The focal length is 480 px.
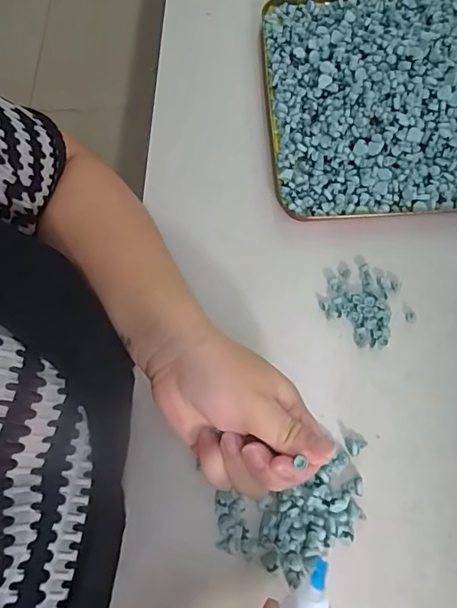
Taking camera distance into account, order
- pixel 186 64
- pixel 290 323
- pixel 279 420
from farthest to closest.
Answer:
pixel 186 64 → pixel 290 323 → pixel 279 420

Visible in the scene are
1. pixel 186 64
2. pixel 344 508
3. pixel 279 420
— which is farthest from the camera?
pixel 186 64

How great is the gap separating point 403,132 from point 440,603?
33.8 centimetres

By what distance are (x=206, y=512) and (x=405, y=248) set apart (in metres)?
0.25

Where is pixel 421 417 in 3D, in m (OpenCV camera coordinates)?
(0.143, 0.082, 0.360)

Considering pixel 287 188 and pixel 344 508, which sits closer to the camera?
pixel 344 508

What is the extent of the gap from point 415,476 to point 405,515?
2.6 cm

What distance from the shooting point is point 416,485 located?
13.77 inches

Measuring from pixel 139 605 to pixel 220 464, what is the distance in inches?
5.12

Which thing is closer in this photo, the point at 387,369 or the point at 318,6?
the point at 387,369

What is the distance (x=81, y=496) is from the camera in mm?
285

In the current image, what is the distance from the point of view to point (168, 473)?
14.21 inches

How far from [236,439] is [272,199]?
0.21 metres

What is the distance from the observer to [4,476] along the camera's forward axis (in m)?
0.26

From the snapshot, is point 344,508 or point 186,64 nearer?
point 344,508

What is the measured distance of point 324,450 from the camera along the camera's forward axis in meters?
0.28

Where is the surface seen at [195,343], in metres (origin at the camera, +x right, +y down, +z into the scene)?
(-0.020, 0.023, 0.302)

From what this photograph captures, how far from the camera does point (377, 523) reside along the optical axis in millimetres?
346

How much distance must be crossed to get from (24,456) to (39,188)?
7.37 inches

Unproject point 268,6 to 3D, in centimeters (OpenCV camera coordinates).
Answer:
(4.0, -29.4, 44.2)

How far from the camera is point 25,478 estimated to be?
0.27 meters

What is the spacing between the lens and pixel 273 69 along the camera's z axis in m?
0.43

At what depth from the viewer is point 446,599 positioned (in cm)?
33.2
